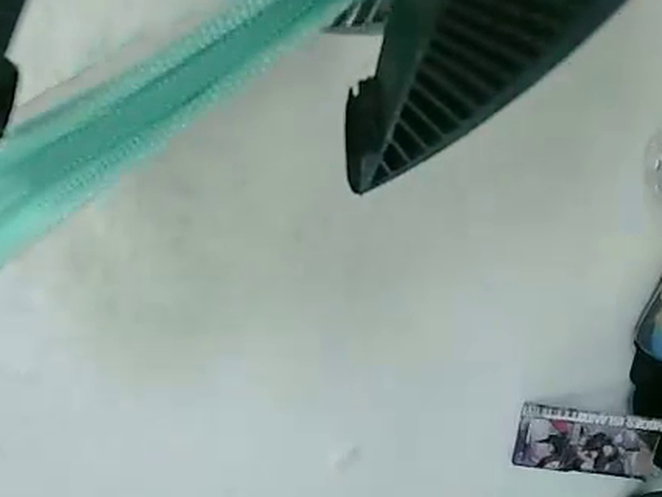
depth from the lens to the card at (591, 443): 19.8 in
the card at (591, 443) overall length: 3.7 in
